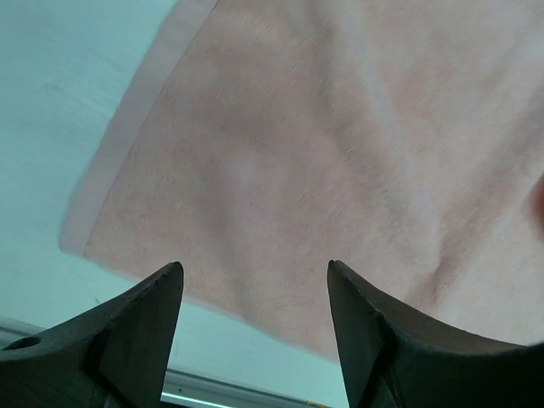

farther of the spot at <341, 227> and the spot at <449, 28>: the spot at <341, 227>
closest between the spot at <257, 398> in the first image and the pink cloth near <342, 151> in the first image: the pink cloth near <342, 151> in the first image
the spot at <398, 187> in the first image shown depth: 24cm
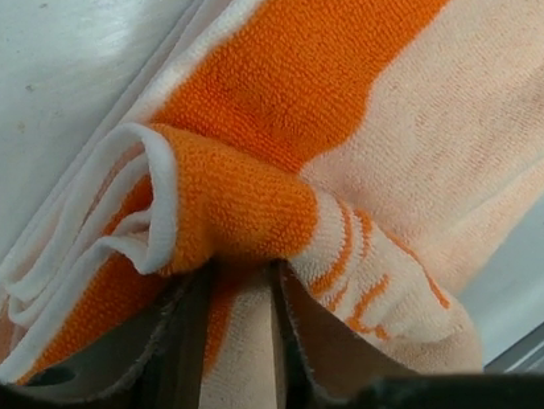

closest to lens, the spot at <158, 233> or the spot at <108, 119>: the spot at <158, 233>
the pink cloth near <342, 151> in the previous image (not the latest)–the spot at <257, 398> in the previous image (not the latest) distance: 24cm
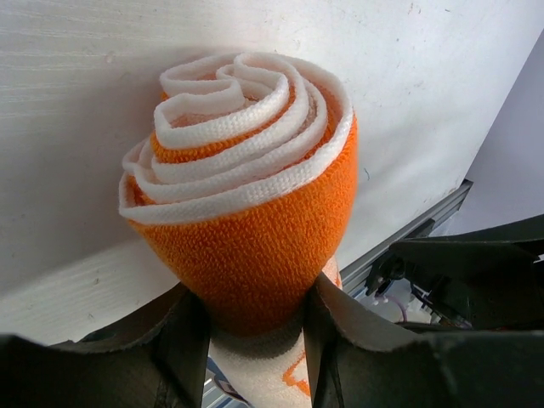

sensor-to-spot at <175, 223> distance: 8cm
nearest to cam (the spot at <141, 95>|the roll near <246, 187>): the roll near <246, 187>
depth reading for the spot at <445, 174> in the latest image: 53cm
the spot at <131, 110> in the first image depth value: 19cm
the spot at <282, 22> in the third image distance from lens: 15cm
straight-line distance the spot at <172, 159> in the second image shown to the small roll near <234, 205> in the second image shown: 2cm
